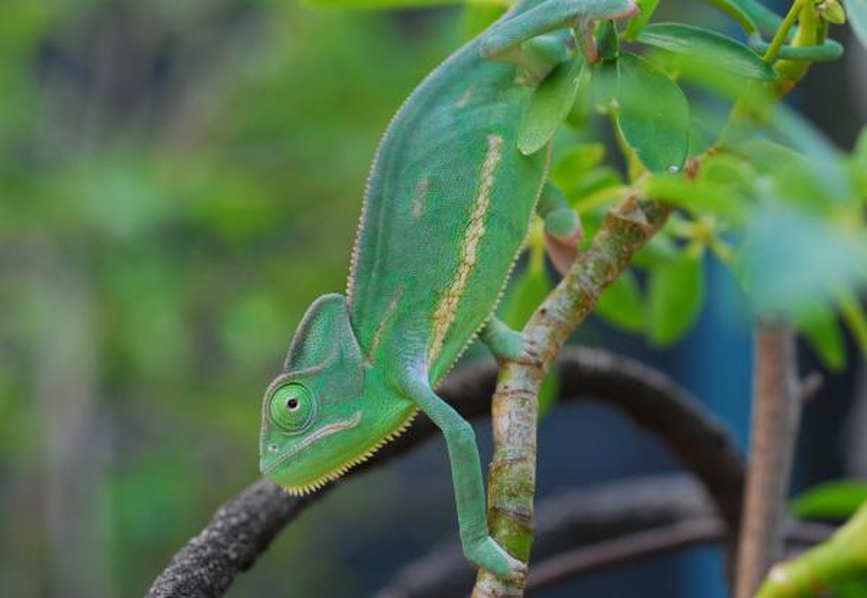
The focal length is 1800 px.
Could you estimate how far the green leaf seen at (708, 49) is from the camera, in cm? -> That's 44.6 centimetres.
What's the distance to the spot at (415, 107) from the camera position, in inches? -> The camera is 20.7 inches from the spot at (415, 107).
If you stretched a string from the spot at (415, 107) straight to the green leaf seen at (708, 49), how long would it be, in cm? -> I'd say 10.8 centimetres.
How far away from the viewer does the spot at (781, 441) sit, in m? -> About 0.606 metres from the camera.
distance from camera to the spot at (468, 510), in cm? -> The spot at (468, 510) sits about 49.1 centimetres away.
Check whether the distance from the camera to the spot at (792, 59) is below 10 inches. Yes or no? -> No.
